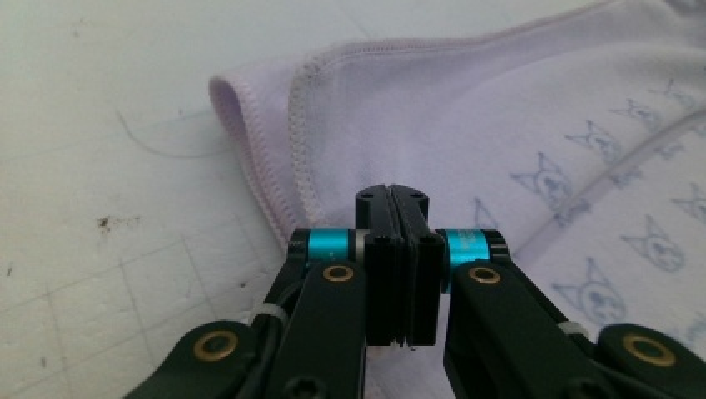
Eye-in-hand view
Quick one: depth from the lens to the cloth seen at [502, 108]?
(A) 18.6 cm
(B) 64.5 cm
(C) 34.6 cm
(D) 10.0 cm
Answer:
(A)
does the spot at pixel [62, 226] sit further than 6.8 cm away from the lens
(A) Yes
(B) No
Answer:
(A)
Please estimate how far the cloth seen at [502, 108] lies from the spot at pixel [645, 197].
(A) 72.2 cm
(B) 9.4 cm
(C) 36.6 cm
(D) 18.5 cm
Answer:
(B)
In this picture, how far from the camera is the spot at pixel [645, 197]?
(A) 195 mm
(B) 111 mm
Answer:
(A)
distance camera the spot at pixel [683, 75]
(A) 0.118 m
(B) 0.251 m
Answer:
(B)
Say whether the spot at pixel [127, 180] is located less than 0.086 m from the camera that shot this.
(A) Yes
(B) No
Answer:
(B)
